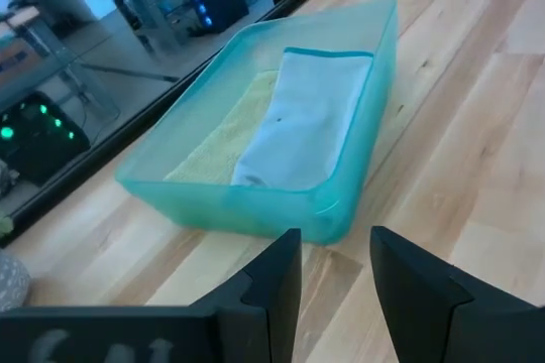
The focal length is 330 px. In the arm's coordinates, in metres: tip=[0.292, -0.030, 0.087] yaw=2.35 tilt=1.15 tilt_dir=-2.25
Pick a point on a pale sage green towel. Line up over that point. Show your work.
Pale sage green towel: pixel (225, 136)
Where the gripper would land: (369, 345)
Offset right in the picture ≈ -0.102 m
Offset up in the picture ≈ 0.181 m
Picture right, in the arm's axes = (cos(yaw), sin(yaw)) = (cos(2.35), sin(2.35)) = (-0.703, 0.711)
Picture up, in the arm's axes = (-sin(yaw), cos(yaw)) = (-0.711, -0.703)
Move = offset right * picture right + offset up * picture up = -0.102 * (-0.703, 0.711) + 0.181 * (-0.711, -0.703) = (-0.057, -0.200) m
Target = tip + move = (0.292, -0.030) + (-0.057, -0.200) = (0.235, -0.230) m
Length of the move = sqrt((-0.057)^2 + (-0.200)^2) = 0.208 m
Lined up before moving (within 0.02 m)? 0.208 >= 0.02, so no
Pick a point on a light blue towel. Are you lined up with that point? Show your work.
Light blue towel: pixel (306, 115)
Where the gripper would land: (369, 345)
Offset right in the picture ≈ -0.023 m
Offset up in the picture ≈ 0.175 m
Picture right, in the arm's axes = (cos(yaw), sin(yaw)) = (cos(2.35), sin(2.35)) = (-0.703, 0.711)
Picture up, in the arm's axes = (-sin(yaw), cos(yaw)) = (-0.711, -0.703)
Move = offset right * picture right + offset up * picture up = -0.023 * (-0.703, 0.711) + 0.175 * (-0.711, -0.703) = (-0.108, -0.139) m
Target = tip + move = (0.292, -0.030) + (-0.108, -0.139) = (0.184, -0.169) m
Length of the move = sqrt((-0.108)^2 + (-0.139)^2) = 0.176 m
Lined up (within 0.02 m)? 0.176 >= 0.02, so no
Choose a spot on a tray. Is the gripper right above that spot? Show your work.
Tray: pixel (280, 202)
Where the gripper would land: (369, 345)
Offset right in the picture ≈ -0.038 m
Offset up in the picture ≈ 0.070 m
Picture right, in the arm's axes = (cos(yaw), sin(yaw)) = (cos(2.35), sin(2.35)) = (-0.703, 0.711)
Picture up, in the arm's axes = (-sin(yaw), cos(yaw)) = (-0.711, -0.703)
Move = offset right * picture right + offset up * picture up = -0.038 * (-0.703, 0.711) + 0.070 * (-0.711, -0.703) = (-0.023, -0.076) m
Target = tip + move = (0.292, -0.030) + (-0.023, -0.076) = (0.269, -0.106) m
Length of the move = sqrt((-0.023)^2 + (-0.076)^2) = 0.079 m
Lined up (within 0.02 m)? 0.079 >= 0.02, so no
